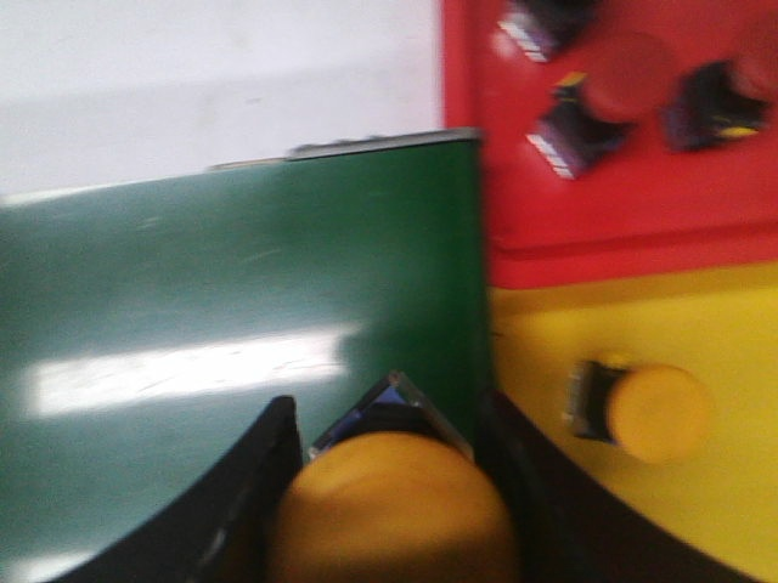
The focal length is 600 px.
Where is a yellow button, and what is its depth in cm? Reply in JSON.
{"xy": [660, 407], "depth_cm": 22.7}
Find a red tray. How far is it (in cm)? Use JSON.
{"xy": [652, 211], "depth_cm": 30.8}
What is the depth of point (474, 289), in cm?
24.0
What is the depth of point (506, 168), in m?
0.312
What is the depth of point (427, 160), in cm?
24.5
